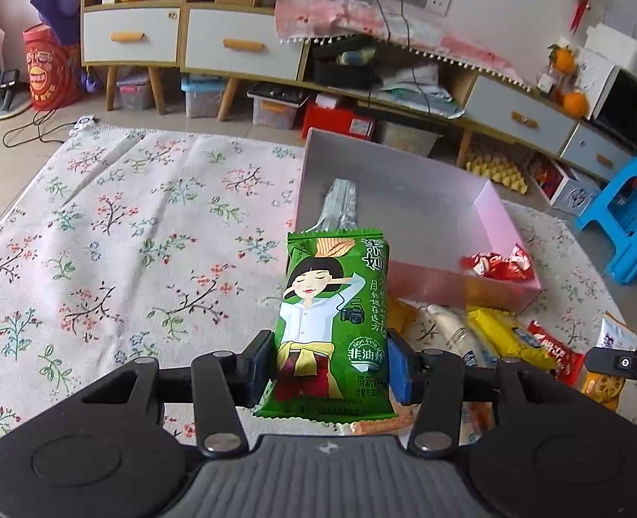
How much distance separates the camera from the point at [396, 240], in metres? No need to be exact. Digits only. 0.37
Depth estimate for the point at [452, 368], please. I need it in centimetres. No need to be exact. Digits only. 9
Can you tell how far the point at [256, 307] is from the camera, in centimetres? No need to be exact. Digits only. 27
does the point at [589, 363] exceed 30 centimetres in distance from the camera Nope.
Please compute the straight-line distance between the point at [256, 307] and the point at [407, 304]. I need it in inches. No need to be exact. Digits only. 5
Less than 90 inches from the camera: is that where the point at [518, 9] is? Yep.
